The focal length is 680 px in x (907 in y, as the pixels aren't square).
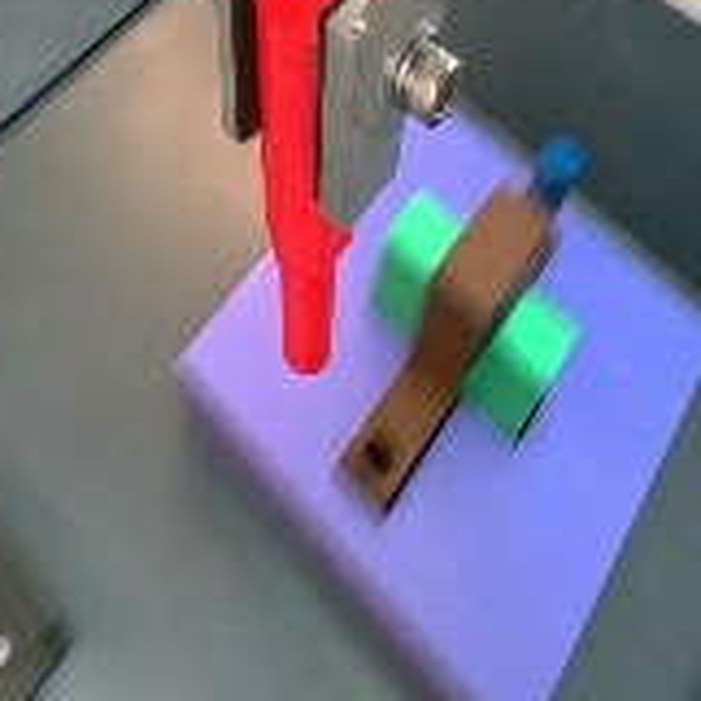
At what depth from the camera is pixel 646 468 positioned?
39.5 cm

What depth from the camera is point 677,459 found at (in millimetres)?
461

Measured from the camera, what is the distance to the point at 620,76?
1.532 feet

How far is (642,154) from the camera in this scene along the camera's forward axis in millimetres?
484

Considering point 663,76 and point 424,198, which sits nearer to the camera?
point 424,198

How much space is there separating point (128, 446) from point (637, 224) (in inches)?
14.74

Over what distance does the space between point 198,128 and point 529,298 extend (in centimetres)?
27.9

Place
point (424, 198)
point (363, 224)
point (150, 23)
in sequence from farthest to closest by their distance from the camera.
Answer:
1. point (150, 23)
2. point (363, 224)
3. point (424, 198)

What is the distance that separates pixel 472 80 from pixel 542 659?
33.1 cm

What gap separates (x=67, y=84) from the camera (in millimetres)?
510

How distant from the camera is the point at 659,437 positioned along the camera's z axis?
403 mm

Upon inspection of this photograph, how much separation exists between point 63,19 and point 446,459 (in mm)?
391

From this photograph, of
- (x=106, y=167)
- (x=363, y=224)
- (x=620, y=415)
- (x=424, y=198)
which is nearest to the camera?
(x=424, y=198)

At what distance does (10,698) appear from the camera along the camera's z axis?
350 mm

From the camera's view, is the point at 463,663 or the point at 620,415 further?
the point at 620,415

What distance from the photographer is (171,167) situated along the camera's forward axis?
0.494 meters

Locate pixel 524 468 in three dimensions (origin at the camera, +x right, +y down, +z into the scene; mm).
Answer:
(93, 47, 385)

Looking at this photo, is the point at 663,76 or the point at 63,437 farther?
the point at 663,76

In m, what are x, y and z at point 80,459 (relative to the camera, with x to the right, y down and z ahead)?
(-0.166, 0.051, 0.407)

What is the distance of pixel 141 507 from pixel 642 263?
37.0cm

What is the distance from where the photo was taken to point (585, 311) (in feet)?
1.401

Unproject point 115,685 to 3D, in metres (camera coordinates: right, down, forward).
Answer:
(-0.128, 0.137, 0.366)

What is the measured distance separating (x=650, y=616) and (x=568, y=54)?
0.277 metres
